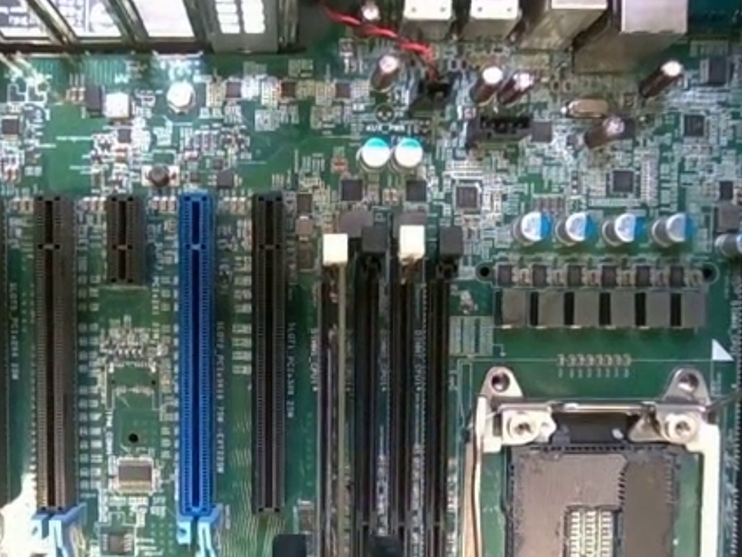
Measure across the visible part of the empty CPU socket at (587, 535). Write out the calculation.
True size ≈ 4.8 cm
Edge pixels: (512, 533), (673, 539)
Size in the image = sqrt((673 - 512)^2 + (539 - 533)^2) = 161 px
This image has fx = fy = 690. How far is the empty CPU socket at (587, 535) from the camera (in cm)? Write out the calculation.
Distance = focal length * true size / size in the image = 690 * 4.8 / 161 = 20.6 cm
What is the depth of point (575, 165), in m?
0.20
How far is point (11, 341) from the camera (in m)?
0.20
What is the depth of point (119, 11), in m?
0.17
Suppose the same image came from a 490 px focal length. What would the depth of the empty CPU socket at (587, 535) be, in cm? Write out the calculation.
Distance = focal length * true size / size in the image = 490 * 4.8 / 161 = 14.6 cm
